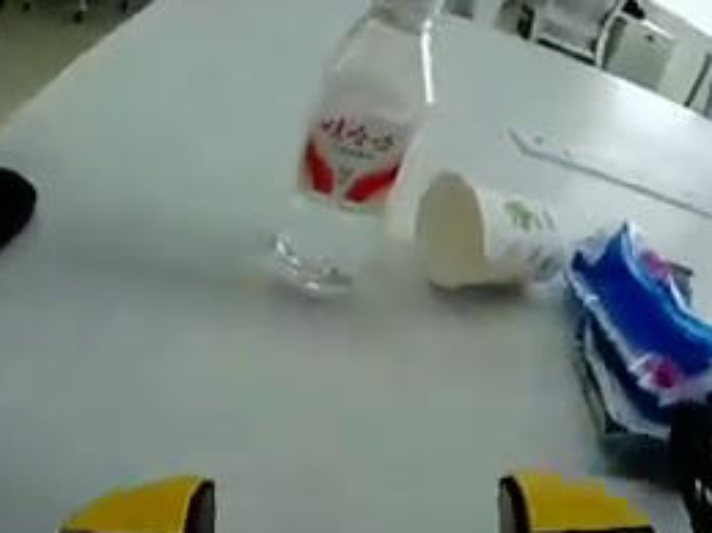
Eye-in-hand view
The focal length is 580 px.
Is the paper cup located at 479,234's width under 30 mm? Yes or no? no
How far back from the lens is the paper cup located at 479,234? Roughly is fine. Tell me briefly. I'd estimate 319 mm.
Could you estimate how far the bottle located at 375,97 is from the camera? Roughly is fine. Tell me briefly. Close to 254 mm.
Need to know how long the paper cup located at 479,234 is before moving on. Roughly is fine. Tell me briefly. It's 88 mm long.
